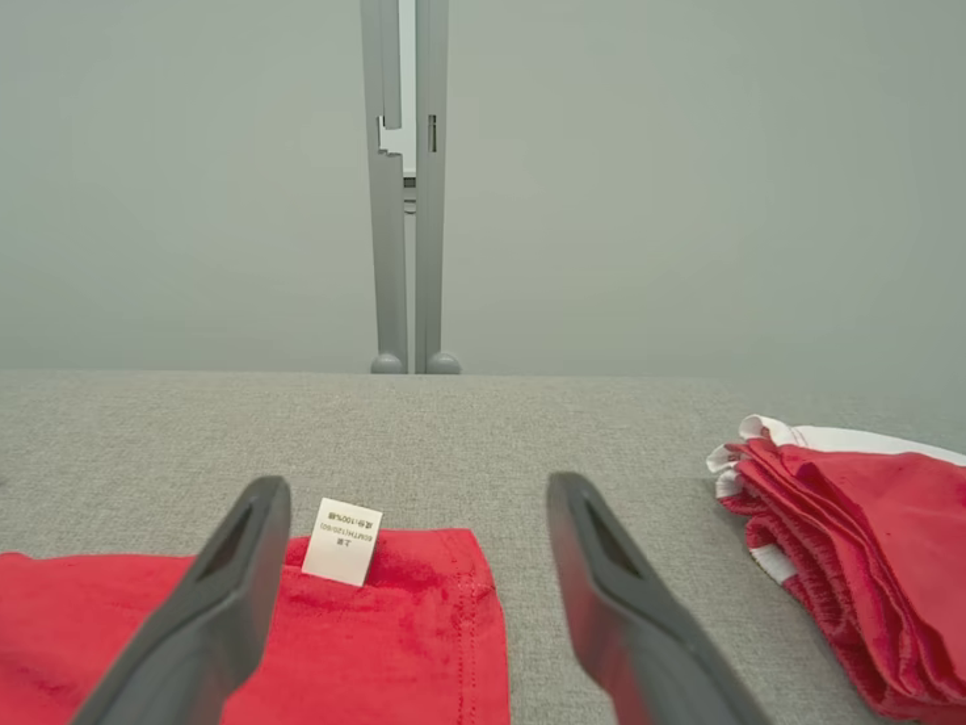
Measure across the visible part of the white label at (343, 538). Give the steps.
True size ≈ 3.2 cm
Edge pixels: (332, 580), (352, 505)
Size in the image = √((352 - 332)² + (580 - 505)²) = 78 px
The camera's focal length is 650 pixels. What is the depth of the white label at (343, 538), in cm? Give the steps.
Depth = focal length · true size / size in the image = 650 · 3.2 / 78 = 26.7 cm
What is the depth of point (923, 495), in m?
0.27
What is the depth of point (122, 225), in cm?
73.6
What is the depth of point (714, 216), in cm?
67.9
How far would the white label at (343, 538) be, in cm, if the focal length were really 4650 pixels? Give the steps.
Depth = focal length · true size / size in the image = 4650 · 3.2 / 78 = 190.8 cm
